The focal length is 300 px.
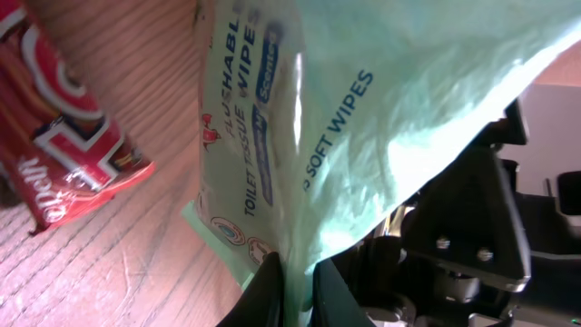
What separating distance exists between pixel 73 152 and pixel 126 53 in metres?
0.064

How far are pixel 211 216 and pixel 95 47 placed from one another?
0.090 meters

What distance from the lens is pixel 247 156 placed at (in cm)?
9.6

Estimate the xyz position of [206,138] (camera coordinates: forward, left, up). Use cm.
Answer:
(10.7, 3.1, 0.9)

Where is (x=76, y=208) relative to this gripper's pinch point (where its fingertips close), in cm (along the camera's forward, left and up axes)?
(1.3, 7.9, 1.7)

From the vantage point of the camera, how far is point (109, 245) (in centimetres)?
15.2

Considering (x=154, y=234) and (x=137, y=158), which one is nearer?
(x=137, y=158)

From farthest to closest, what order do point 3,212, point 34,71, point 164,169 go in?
point 164,169, point 3,212, point 34,71

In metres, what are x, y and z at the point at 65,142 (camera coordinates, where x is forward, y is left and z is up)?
(0.098, 0.076, 0.007)

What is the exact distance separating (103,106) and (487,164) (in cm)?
18.9

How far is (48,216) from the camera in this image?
0.332 ft

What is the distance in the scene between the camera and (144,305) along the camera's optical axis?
18.2 centimetres

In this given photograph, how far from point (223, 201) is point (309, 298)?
59 mm

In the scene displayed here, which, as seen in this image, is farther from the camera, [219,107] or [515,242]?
[515,242]

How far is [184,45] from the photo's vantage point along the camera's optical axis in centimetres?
17.4

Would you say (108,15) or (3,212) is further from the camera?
(108,15)

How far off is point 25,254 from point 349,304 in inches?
5.19

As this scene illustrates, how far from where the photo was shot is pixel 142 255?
17.3 cm

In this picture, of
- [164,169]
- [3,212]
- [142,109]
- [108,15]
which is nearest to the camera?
[3,212]

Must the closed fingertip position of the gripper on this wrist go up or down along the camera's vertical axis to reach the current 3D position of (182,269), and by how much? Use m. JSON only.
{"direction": "down", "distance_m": 0.041}

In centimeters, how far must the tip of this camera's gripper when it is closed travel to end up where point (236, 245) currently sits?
3.6

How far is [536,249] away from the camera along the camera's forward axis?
18.9 centimetres

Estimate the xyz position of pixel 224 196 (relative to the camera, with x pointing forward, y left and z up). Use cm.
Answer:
(11.4, 2.6, -1.3)

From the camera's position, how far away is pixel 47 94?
8.9cm

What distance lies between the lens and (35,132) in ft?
0.300

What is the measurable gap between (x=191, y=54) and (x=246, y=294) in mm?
158

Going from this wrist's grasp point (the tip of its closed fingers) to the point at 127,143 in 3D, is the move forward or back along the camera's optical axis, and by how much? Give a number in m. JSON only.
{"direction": "forward", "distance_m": 0.025}
